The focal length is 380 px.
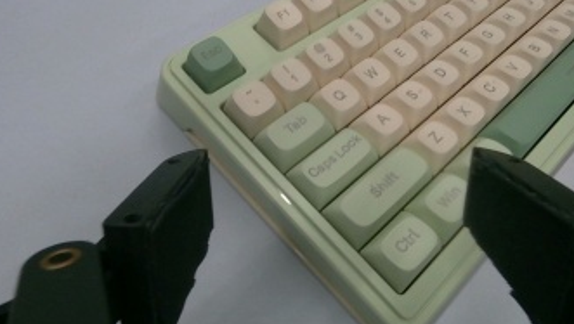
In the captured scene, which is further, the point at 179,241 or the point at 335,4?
the point at 335,4

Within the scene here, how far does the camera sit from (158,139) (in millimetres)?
176

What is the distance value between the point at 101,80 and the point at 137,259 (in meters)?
0.157

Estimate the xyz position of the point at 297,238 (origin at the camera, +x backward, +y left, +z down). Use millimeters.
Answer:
(-136, -4, 27)

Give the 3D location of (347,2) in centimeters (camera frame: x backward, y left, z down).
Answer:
(-17.6, -2.9, -7.6)

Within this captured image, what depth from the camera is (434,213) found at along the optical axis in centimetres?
12.7

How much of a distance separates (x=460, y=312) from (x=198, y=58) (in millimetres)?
138

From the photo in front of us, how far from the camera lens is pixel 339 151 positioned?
138 millimetres

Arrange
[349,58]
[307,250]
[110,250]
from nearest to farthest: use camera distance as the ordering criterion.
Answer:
1. [110,250]
2. [307,250]
3. [349,58]

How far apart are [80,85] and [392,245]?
170 mm

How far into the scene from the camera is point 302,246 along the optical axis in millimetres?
137

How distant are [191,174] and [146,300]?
0.029 meters

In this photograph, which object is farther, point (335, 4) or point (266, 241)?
point (335, 4)

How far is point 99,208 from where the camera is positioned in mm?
159

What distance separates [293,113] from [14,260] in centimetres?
12.1

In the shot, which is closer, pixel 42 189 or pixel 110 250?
pixel 110 250

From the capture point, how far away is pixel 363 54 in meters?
0.163

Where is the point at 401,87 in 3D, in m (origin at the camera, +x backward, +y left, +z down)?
(-0.154, -0.048, -0.031)

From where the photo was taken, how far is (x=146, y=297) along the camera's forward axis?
0.069 metres

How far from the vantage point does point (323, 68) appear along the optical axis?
0.504ft

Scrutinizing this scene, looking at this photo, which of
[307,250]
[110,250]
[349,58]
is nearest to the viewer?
[110,250]

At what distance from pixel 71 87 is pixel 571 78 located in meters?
0.237

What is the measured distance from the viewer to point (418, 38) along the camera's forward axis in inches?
6.57
